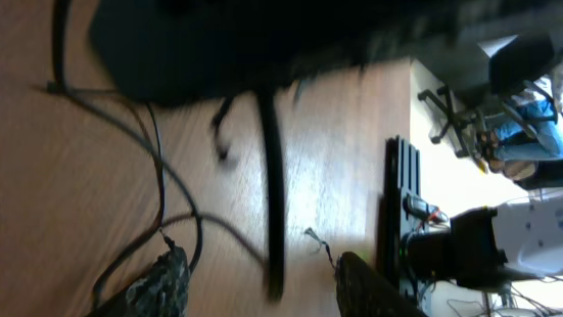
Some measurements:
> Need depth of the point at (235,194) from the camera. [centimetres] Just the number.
36.4
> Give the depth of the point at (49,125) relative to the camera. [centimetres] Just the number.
27.3
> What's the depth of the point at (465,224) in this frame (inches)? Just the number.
15.4
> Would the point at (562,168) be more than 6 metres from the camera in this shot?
no
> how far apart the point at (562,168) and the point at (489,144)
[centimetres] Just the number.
47.5
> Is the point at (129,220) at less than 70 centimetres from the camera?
yes
